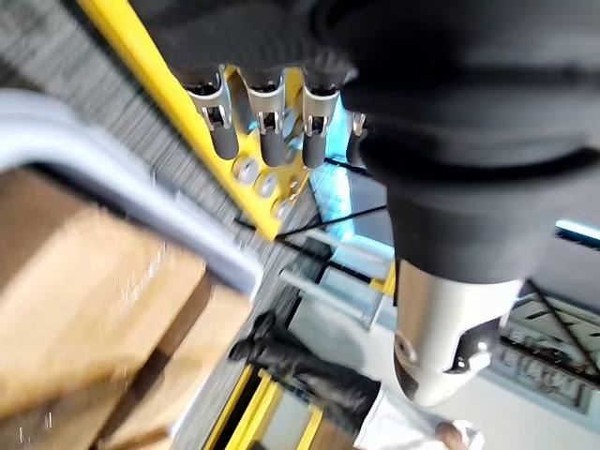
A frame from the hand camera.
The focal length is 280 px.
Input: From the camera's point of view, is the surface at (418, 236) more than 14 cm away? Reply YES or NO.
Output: NO
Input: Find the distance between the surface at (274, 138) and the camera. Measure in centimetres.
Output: I'd say 16.5 cm.
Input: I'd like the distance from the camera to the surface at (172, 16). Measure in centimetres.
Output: 7.1 cm or so.
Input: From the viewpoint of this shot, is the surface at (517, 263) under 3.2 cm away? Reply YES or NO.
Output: NO
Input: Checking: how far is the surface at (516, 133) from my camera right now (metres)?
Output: Around 0.050 m.
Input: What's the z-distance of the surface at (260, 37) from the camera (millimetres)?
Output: 69 mm.
